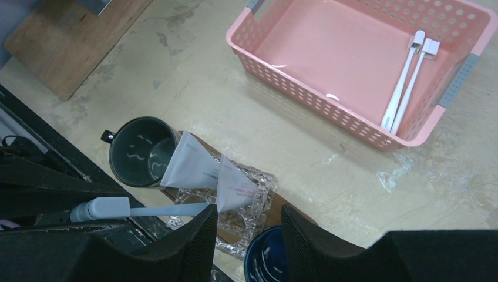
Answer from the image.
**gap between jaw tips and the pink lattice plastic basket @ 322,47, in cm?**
About 36.6 centimetres from the pink lattice plastic basket @ 322,47.

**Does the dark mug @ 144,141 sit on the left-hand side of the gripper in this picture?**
yes

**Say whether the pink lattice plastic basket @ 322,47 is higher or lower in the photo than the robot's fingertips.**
In the photo, the pink lattice plastic basket @ 322,47 appears higher than the robot's fingertips.

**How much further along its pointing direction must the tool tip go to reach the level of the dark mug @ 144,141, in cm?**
That'd be 19.3 centimetres.

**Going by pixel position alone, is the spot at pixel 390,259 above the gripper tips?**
No.

